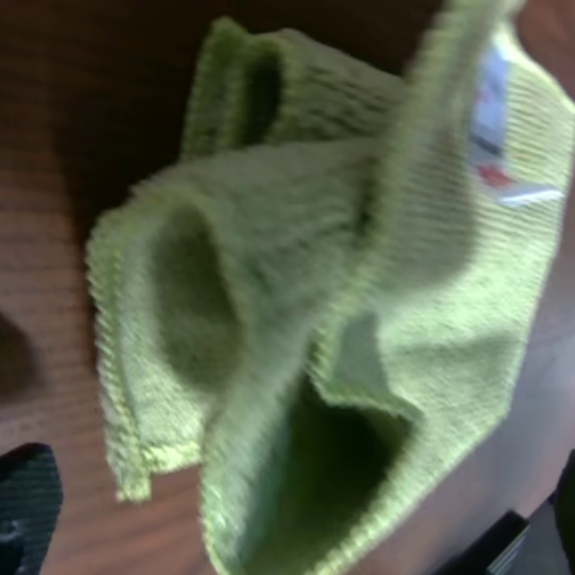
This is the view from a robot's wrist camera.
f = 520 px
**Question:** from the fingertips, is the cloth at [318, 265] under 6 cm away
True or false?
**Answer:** true

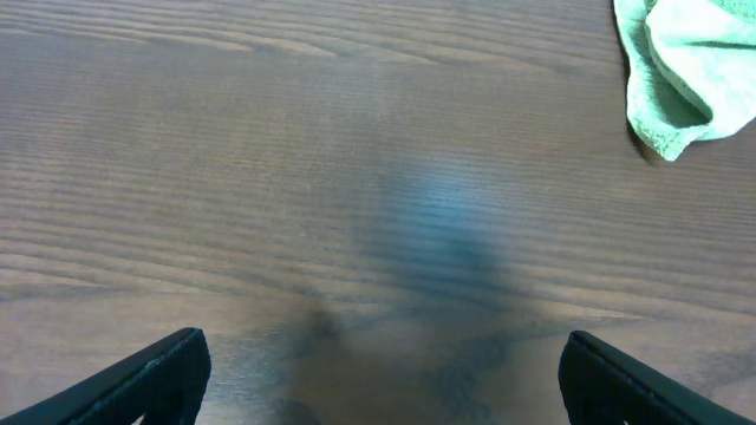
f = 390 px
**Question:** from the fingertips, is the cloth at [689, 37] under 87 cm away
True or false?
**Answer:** true

